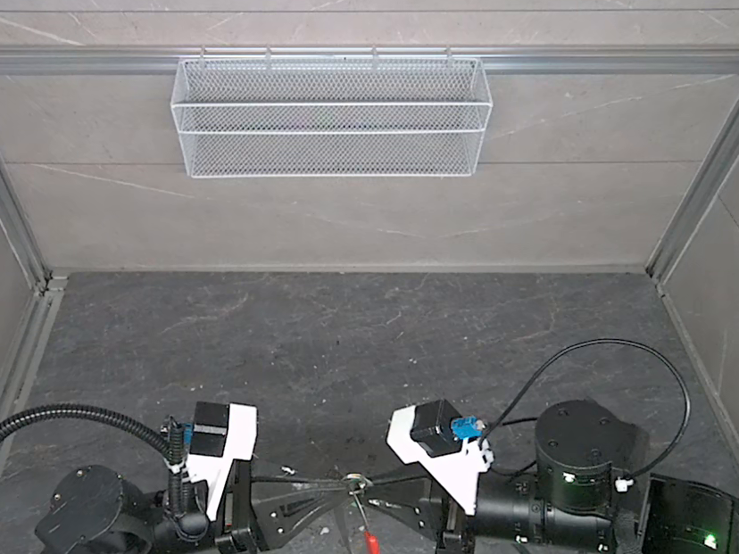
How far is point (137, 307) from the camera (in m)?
1.179
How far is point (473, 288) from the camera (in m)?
1.212
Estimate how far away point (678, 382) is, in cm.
108.1
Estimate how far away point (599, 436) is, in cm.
42.9
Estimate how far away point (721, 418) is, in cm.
108.5
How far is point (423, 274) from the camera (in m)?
1.228
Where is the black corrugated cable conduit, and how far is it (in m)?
(54, 411), 0.428 m
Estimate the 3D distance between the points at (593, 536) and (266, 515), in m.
0.244
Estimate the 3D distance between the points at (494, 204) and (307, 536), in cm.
65.1
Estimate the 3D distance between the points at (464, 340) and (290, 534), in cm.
66.9
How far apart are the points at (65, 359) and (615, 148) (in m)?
0.981
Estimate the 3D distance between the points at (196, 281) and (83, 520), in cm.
79.1
